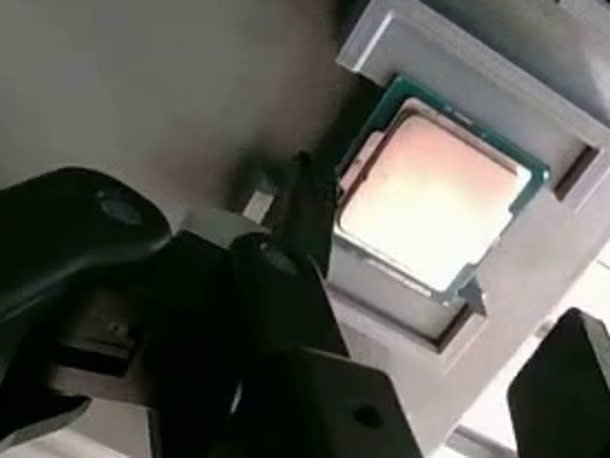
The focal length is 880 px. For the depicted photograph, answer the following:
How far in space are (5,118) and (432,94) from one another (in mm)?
89

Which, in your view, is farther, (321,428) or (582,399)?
(582,399)

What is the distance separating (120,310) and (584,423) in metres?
0.07

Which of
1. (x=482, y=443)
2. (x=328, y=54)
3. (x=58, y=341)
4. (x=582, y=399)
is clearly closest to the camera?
(x=58, y=341)

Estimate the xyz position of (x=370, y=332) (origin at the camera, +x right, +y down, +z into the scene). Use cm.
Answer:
(1.5, 2.3, 19.5)

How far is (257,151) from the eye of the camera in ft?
0.63

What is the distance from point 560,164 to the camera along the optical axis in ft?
0.58

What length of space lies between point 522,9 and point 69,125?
0.10m

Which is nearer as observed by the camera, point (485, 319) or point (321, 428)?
point (321, 428)

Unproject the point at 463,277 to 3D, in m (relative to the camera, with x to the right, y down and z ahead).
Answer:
(0.034, 0.011, 0.187)

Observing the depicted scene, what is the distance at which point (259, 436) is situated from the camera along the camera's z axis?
0.310ft

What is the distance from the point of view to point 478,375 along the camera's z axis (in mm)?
212

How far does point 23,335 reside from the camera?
9.9cm

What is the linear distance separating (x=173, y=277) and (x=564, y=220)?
110mm

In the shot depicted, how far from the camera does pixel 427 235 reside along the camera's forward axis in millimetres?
181

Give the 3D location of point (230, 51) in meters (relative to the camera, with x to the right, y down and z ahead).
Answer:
(-0.014, -0.035, 0.183)

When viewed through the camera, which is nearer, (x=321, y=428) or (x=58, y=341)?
(x=321, y=428)

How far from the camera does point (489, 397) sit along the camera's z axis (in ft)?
0.72

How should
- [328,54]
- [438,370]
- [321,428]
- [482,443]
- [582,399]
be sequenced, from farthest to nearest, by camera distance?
[482,443]
[438,370]
[328,54]
[582,399]
[321,428]

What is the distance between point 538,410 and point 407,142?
6.0 centimetres

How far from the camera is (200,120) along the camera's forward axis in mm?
189

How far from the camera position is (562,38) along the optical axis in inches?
6.96

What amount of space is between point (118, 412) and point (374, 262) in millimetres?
81
